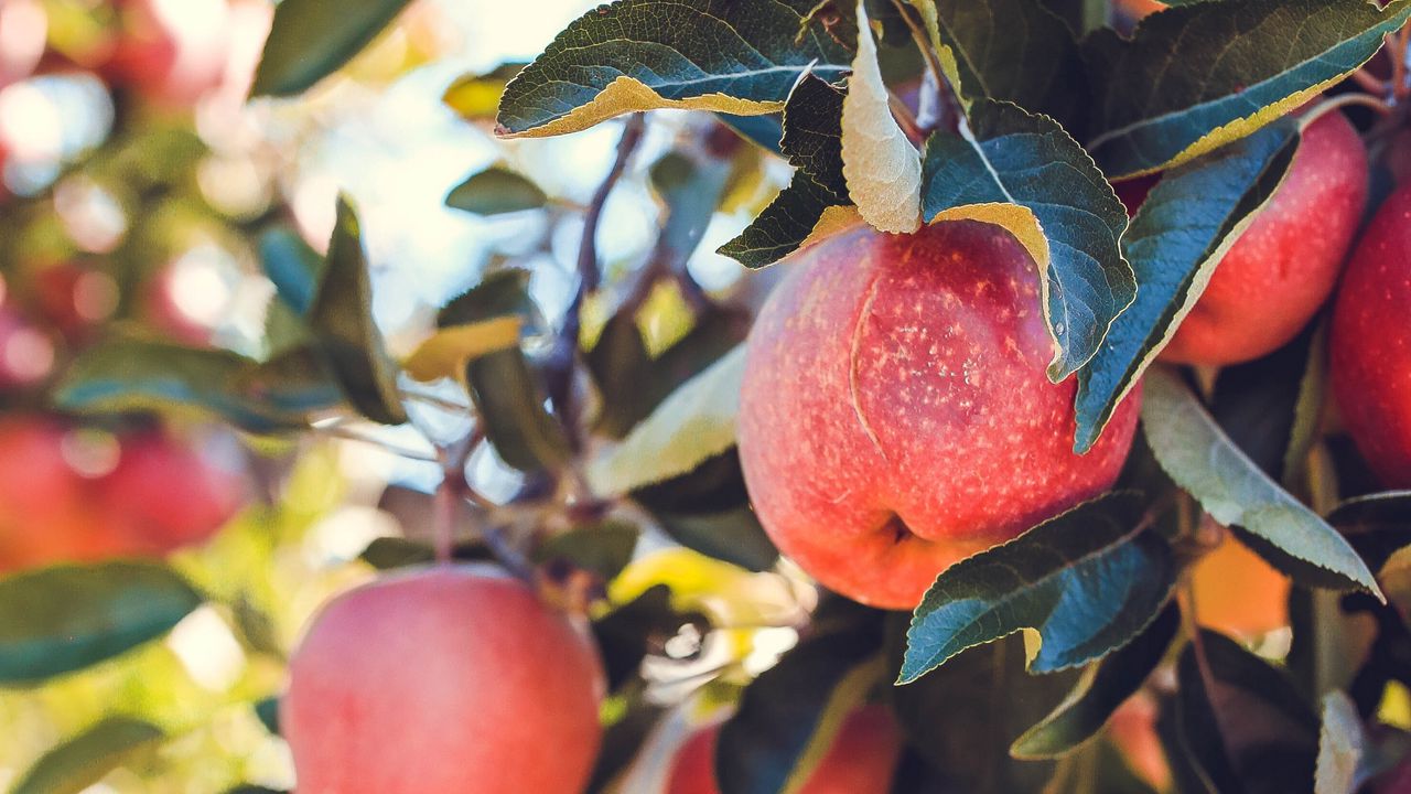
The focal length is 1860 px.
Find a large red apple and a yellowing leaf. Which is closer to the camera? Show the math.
Large red apple: at (908, 408), depth ≈ 33.6 cm
Yellowing leaf: at (676, 431), depth ≈ 42.2 cm
Depths: 33.6 < 42.2
Closer: large red apple
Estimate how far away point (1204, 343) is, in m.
0.37
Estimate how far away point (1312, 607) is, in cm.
41.0
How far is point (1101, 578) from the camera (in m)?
0.36
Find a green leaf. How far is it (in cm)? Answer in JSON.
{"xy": [1178, 260], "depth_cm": 33.6}
